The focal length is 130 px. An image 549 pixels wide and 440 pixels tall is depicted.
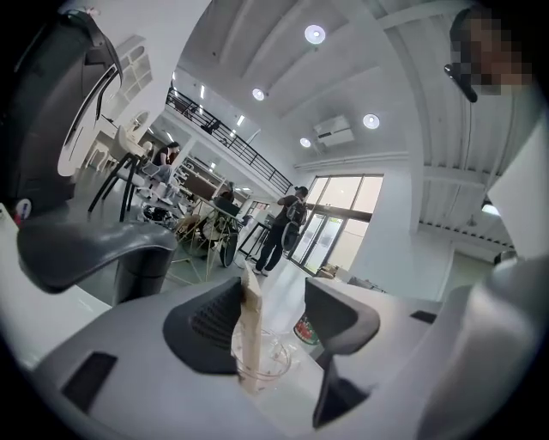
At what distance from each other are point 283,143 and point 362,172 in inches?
164.07

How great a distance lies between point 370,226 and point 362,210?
2.767 ft

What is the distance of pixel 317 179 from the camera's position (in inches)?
249.55

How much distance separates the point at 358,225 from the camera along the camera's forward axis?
143.48 inches

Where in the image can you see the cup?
(277, 358)

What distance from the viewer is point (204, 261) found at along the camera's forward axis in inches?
52.37

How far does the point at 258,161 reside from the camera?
5823 mm

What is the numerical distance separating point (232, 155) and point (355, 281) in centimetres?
599.0

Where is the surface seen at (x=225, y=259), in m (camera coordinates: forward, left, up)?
(1.536, 0.621, -0.517)

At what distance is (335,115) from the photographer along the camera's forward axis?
3.827 meters

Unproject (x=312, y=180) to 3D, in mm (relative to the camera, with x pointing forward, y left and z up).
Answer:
(6156, -1901, 1894)

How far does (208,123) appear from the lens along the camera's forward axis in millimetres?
4399

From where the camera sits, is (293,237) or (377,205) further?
(377,205)

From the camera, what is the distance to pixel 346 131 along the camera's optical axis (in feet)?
12.530

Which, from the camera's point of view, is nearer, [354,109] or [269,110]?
[354,109]

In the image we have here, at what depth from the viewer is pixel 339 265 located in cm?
346.3

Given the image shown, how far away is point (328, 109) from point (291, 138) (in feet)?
8.021

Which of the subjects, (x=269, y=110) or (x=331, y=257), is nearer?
(x=331, y=257)
